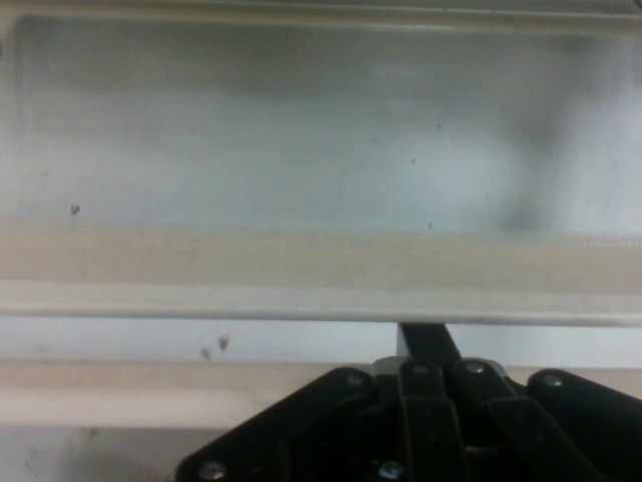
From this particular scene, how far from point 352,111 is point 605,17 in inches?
6.79

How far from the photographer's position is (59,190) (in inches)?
14.36

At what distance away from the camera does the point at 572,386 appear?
0.131 m

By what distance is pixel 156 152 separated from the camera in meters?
0.371

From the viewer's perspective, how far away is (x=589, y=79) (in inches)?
15.36

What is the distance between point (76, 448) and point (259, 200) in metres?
0.173

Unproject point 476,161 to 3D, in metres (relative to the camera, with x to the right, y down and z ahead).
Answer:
(0.096, -0.049, 0.377)

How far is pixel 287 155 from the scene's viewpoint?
1.226 ft

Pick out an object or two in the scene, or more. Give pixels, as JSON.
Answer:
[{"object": "handle bar", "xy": [150, 397]}]

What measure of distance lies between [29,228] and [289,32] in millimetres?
199

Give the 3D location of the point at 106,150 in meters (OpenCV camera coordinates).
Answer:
(-0.130, -0.055, 0.371)

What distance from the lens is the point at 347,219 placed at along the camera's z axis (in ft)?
1.200

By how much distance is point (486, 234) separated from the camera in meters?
0.367

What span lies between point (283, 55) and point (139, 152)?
108 millimetres

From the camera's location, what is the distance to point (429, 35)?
1.287 feet
